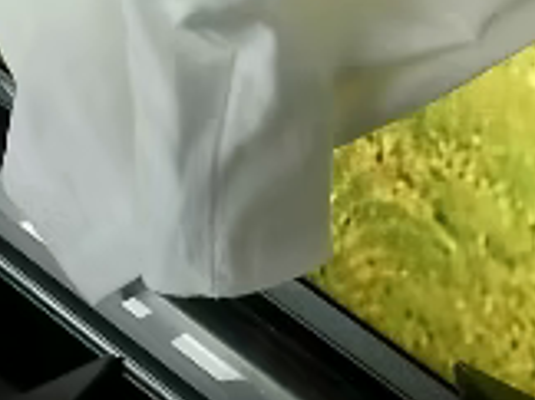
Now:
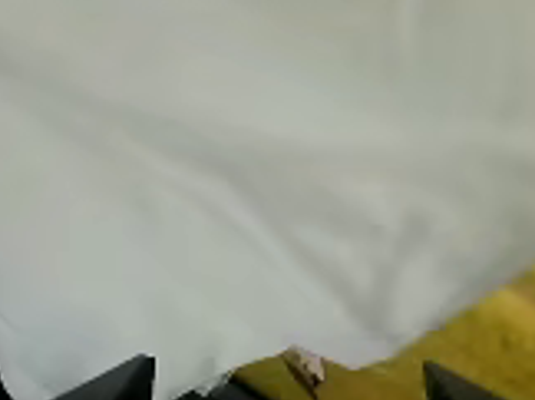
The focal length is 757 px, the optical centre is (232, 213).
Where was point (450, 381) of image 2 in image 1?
on the gripper
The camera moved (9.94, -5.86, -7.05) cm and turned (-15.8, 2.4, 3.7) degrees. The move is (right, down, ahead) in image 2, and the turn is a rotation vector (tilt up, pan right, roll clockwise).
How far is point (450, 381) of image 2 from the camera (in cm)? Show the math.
Match in image 1: it moves with the camera, so can't triangulate
Depth by eye ≈ 15.0 cm
